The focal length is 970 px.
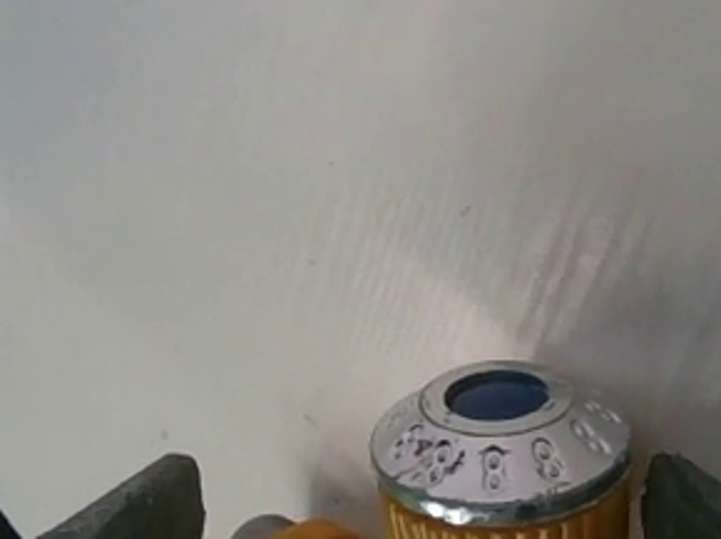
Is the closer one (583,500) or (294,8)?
(583,500)

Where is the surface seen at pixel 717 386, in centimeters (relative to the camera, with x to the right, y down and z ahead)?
(5.2, 1.7, 13.7)

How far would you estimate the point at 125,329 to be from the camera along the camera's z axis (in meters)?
0.257

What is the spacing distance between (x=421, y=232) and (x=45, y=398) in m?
0.172

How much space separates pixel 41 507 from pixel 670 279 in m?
0.248

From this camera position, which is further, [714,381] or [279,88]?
[279,88]

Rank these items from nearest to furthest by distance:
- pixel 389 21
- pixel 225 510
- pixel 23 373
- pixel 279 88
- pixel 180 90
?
pixel 389 21 < pixel 279 88 < pixel 180 90 < pixel 225 510 < pixel 23 373

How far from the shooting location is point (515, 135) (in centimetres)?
15.5

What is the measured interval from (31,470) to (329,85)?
198mm

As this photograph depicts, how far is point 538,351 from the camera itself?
6.28 inches

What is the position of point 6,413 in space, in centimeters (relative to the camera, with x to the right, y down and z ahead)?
(-11.6, 4.8, 32.4)

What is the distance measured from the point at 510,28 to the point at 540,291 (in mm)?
41

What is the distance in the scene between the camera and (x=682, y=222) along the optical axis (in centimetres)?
13.6

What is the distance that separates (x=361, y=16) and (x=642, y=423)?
85 millimetres

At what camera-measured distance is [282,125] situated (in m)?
0.197

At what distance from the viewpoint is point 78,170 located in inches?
10.14

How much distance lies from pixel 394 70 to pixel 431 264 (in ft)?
0.112

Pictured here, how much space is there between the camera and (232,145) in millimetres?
209

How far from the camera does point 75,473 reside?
11.68 inches

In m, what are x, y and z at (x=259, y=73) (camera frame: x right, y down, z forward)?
(-0.019, -0.038, 0.198)

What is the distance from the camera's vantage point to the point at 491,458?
0.133 meters

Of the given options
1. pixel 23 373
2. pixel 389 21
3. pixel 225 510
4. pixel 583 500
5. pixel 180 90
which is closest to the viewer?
pixel 583 500

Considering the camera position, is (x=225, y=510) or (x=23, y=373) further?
(x=23, y=373)
